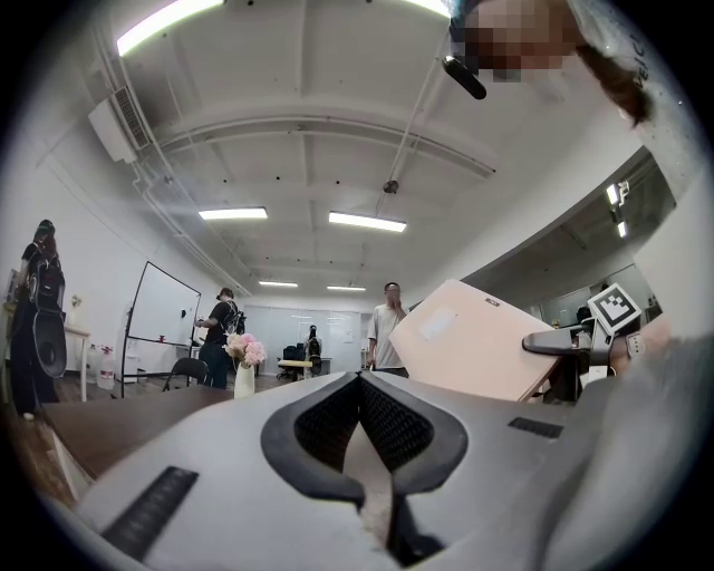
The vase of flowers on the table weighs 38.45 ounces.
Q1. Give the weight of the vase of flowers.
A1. 38.45 ounces

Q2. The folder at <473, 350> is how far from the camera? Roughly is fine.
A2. Approx. 0.3 meters

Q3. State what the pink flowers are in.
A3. The pink flowers are in a white vase.

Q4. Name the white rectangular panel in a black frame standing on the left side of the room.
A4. a whiteboard

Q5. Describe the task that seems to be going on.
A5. A pale pink, flat rectangular object is being held and handled with grippers.

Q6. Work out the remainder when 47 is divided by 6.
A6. 5

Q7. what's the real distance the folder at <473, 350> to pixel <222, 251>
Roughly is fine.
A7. Approx. 5.8 meters

